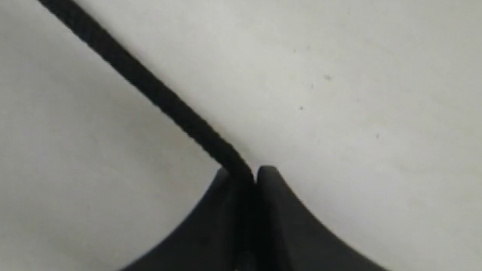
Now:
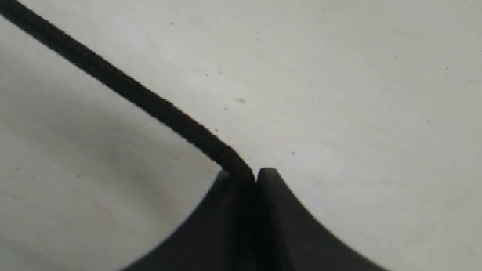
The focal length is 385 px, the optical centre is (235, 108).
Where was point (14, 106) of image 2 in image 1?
[95, 65]
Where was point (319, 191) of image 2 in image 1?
[390, 161]
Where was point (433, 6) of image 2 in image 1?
out of view
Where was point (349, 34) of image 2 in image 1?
out of view
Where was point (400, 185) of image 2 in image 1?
[476, 159]
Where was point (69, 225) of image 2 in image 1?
[145, 183]
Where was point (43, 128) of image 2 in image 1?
[122, 87]
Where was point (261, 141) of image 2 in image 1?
[333, 108]
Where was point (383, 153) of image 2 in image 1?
[461, 125]
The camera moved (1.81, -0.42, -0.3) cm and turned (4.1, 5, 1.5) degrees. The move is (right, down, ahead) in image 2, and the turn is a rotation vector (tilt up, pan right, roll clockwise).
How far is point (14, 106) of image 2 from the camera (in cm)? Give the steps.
In image 1: (95, 65)
Lens distortion: small
Without the rotation = (95, 65) rotated by (-4.1, -5, -1.5) degrees = (56, 96)
Shift in x = 56 - 14 = 42 px
Pixels from centre = 56 - 235 = -179 px
Depth = (focal length · move right - pixels from centre · move ahead) / shift = (385 · 1.81 - (-179) · (-0.3)) / 42 = (696.85 - 53.7) / 42 = 643.15 / 42 = 15.3 cm
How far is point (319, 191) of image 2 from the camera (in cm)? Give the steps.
In image 1: (390, 161)
Lens distortion: small
Without the rotation = (390, 161) rotated by (-4.1, -5, -1.5) degrees = (355, 184)
Shift in x = 355 - 319 = 36 px
Pixels from centre = 355 - 235 = 120 px
Depth = (focal length · move right - pixels from centre · move ahead) / shift = (385 · 1.81 - 120 · (-0.3)) / 36 = (696.85 - (-36)) / 36 = 732.85 / 36 = 20.4 cm
